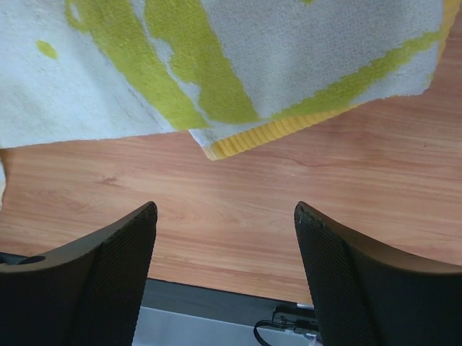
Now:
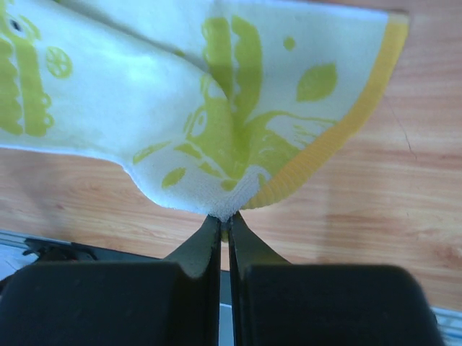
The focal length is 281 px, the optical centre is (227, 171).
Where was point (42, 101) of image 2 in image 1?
out of view
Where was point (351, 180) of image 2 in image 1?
[413, 204]
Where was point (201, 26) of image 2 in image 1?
out of view
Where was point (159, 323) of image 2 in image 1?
on the gripper
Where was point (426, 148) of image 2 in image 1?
out of view
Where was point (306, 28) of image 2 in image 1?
out of view
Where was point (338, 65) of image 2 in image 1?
out of view
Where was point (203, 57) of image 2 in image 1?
out of view
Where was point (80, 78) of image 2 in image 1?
out of view
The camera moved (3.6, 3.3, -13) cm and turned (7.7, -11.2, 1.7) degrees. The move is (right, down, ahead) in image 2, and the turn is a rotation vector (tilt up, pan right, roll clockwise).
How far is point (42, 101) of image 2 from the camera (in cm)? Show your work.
Match in image 1: out of view, so can't triangulate
Estimated depth ≈ 32.3 cm
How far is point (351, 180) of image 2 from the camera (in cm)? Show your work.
Match in image 1: (413, 204)
Lens distortion: small
With the camera's turn undone = (413, 204) rotated by (-7.7, 11.2, -1.7) degrees = (514, 245)
Shift in x = 514 - 351 = 163 px
Pixels from centre = 514 - 227 = 287 px
Depth = (focal length · move right - pixels from centre · move ahead) / shift = (281 · 3.6 - 287 · (-13)) / 163 = (1011.6 - (-3731)) / 163 = 4742.6 / 163 = 29.1 cm
